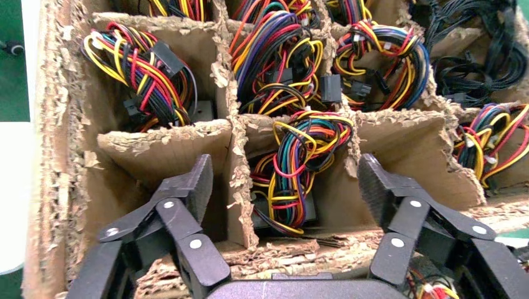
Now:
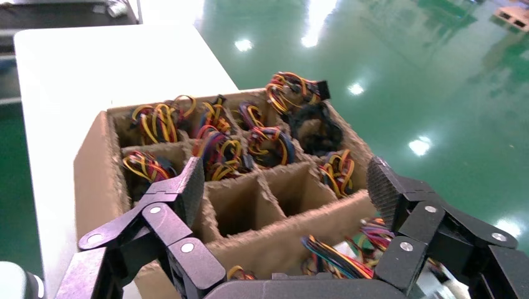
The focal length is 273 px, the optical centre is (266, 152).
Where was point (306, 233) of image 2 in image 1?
hidden
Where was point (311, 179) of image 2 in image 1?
[436, 145]
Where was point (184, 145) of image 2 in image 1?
[218, 31]
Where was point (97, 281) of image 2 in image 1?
on the gripper
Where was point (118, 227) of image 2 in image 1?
on the gripper
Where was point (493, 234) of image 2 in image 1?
on the gripper
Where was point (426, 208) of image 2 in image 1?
on the gripper
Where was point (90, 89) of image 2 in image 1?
out of view
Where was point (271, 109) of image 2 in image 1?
out of view
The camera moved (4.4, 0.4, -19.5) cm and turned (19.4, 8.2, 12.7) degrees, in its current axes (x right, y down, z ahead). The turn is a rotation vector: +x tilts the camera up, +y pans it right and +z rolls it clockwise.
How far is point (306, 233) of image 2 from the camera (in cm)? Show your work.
Match in image 1: hidden, so can't triangulate
Estimated depth ≈ 37.4 cm
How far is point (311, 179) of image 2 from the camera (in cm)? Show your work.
Match in image 1: (436, 145)
Lens distortion: small
With the camera's turn undone = (436, 145) rotated by (-19.4, -8.2, -12.7) degrees = (394, 204)
Shift in x = 394 - 311 = 83 px
Pixels from centre = 394 - 266 = 128 px
Depth = (focal length × move right - pixels from centre × move ahead) / shift = (273 × 4.4 - 128 × (-19.5)) / 83 = (1201.2 - (-2496)) / 83 = 3697.2 / 83 = 44.5 cm
